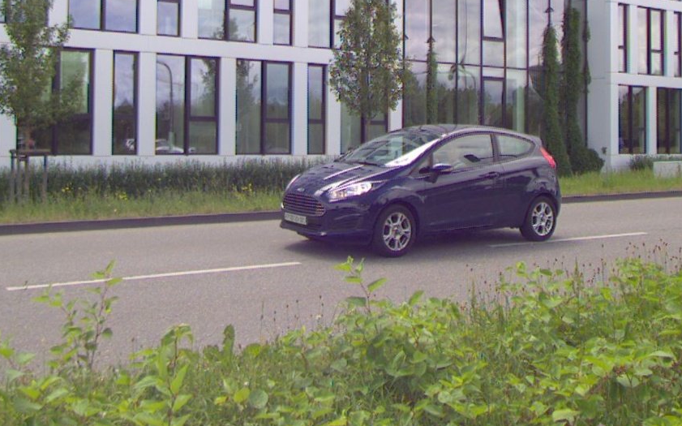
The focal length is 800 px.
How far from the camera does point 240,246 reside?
9.31 m

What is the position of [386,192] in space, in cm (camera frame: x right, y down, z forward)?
(51, -23, 933)

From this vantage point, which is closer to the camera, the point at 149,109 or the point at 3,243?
the point at 3,243

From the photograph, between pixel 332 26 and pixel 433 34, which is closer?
pixel 332 26

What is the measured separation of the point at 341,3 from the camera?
22.8 m

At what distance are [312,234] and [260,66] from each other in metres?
16.7

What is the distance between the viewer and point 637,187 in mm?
17154

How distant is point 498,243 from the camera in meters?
9.89

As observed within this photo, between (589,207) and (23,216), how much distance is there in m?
9.14

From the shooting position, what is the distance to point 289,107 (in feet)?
87.1

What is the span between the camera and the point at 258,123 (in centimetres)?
2598

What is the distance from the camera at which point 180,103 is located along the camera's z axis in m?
24.4

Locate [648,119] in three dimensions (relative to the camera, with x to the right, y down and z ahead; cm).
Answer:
(1411, -416, 3729)

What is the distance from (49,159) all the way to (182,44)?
207 inches

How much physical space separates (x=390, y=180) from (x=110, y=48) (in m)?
16.0

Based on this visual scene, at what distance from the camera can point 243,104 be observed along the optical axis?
101 ft

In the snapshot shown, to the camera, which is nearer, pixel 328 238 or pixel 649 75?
pixel 328 238

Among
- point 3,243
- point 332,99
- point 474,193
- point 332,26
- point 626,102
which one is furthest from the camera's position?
point 626,102

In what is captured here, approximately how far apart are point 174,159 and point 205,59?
7.81 meters

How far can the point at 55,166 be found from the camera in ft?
70.0

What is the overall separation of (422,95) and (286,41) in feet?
24.1

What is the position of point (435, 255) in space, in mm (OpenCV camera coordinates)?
(1030, 437, 9007)

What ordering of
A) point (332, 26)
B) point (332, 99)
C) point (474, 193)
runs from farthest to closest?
point (332, 99)
point (332, 26)
point (474, 193)
